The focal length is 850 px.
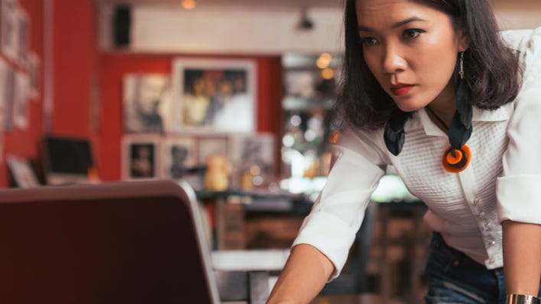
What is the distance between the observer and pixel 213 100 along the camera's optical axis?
8.95m

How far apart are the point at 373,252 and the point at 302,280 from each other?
4.01 m

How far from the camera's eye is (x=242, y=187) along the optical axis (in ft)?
20.0

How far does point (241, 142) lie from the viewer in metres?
8.92

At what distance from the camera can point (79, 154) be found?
22.8 feet

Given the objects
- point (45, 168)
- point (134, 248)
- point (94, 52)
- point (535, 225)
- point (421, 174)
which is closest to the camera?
point (134, 248)

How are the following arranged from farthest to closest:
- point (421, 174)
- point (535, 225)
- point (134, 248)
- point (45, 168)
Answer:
point (45, 168)
point (421, 174)
point (535, 225)
point (134, 248)

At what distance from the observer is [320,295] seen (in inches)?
120

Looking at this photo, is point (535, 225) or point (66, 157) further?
point (66, 157)

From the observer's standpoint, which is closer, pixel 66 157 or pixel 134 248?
pixel 134 248

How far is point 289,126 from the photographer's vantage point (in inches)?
345

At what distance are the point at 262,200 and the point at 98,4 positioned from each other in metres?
3.77

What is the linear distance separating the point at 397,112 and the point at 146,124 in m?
7.74

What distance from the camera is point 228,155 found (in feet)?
29.3

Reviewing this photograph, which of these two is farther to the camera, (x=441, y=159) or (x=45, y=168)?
(x=45, y=168)

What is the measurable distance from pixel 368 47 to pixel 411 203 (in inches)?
149

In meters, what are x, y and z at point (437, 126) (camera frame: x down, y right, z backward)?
(-0.04, 0.26, -1.30)

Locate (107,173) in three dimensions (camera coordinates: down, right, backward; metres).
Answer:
(0.22, -1.66, -8.85)

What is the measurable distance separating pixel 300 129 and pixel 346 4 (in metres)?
7.46

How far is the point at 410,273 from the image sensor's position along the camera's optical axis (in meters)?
5.04

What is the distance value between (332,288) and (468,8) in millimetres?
2192

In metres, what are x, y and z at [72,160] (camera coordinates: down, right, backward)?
(0.06, -1.56, -6.84)

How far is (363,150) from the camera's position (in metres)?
1.35
